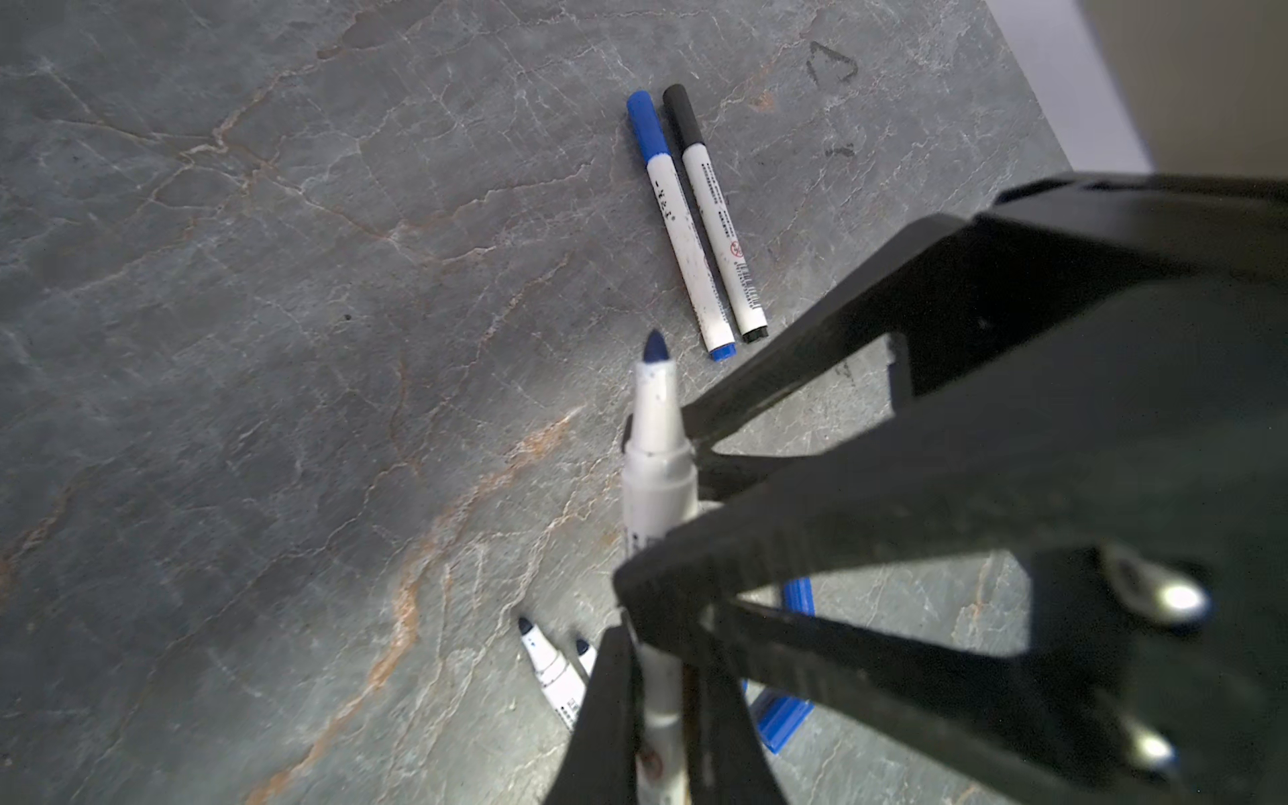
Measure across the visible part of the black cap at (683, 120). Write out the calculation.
Physical span: about 3.3 cm
Endpoints: (671, 86), (692, 144)
Apparent span = sqrt((692 - 671)^2 + (144 - 86)^2) = 62 px
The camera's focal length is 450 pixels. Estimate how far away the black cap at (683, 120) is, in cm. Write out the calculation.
Depth = focal length * physical span / apparent span = 450 * 3.3 / 62 = 24.0 cm
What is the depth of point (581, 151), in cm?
23.0
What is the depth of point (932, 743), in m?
0.063
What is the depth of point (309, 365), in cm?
17.2
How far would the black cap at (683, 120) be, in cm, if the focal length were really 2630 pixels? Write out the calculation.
Depth = focal length * physical span / apparent span = 2630 * 3.3 / 62 = 140.0 cm
